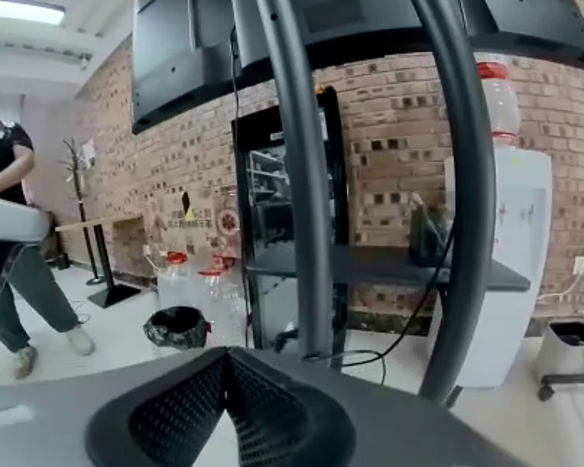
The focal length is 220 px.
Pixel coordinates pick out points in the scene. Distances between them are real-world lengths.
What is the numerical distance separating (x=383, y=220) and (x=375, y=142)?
335 millimetres

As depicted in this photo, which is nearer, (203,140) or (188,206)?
(188,206)

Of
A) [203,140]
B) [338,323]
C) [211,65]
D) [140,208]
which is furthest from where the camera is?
[140,208]

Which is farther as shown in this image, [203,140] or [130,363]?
[203,140]

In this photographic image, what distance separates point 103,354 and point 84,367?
0.402 feet

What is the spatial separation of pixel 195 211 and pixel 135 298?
45.85 inches

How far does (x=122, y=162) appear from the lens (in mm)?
1427

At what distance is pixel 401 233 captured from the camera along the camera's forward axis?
0.971 m

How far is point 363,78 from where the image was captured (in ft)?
2.904

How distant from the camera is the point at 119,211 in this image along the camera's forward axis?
155.3 cm

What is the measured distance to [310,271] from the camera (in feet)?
0.909

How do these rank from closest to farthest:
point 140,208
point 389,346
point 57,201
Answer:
point 389,346 → point 140,208 → point 57,201

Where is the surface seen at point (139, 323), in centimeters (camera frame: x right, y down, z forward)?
(-91.6, 56.3, 106.3)

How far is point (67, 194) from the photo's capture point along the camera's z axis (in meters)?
1.855

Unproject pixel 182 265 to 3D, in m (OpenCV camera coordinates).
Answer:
(-0.484, 0.143, 0.888)

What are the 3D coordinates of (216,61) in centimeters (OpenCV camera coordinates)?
(-13.1, -34.9, 35.9)

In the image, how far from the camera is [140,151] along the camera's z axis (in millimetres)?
1335

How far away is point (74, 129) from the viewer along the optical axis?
162.9 centimetres

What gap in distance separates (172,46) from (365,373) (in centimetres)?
124.7

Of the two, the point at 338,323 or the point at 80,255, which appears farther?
the point at 80,255

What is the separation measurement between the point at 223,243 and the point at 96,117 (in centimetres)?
210.1

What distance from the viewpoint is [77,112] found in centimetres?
156.2

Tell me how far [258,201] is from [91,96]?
2.393 metres
